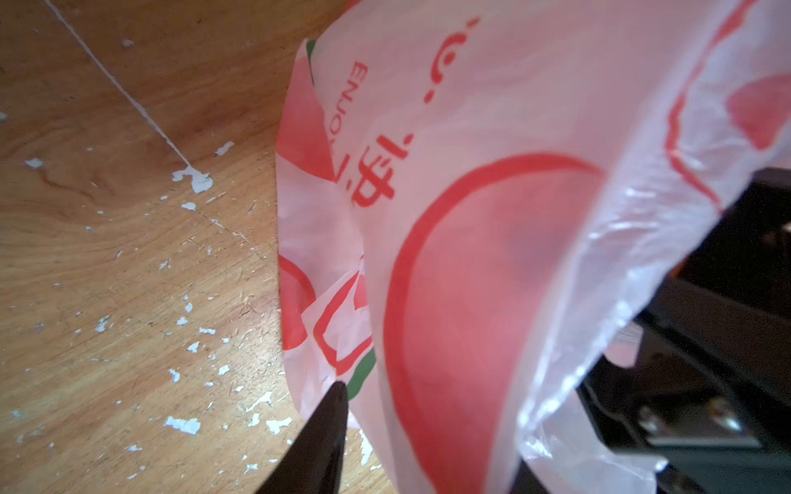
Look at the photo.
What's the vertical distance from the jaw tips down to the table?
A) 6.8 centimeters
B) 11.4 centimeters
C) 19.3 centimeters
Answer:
B
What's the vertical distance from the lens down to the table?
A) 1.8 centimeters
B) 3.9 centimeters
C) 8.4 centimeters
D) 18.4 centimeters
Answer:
D
